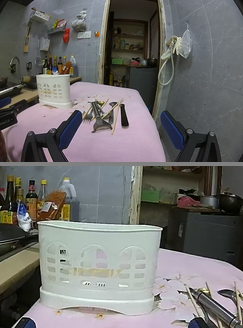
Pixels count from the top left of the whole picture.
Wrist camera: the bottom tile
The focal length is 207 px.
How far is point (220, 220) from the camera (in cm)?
128.1
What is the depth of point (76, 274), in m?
0.293
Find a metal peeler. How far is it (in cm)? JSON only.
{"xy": [226, 313], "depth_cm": 28.5}
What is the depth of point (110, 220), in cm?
102.0
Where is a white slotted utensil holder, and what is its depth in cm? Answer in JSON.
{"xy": [98, 267], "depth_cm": 28.6}
